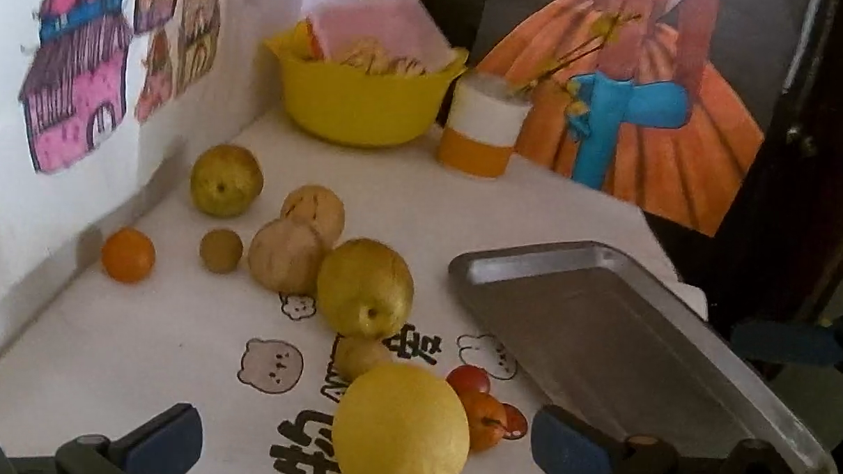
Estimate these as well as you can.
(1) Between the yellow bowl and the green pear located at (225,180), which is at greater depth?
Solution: It's the yellow bowl.
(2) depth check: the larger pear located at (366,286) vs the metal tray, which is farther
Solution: I think the metal tray.
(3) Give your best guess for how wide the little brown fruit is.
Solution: Around 27 mm across.
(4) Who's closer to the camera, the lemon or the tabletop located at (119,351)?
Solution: It's the lemon.
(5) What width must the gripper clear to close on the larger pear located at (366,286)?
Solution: About 52 mm across.
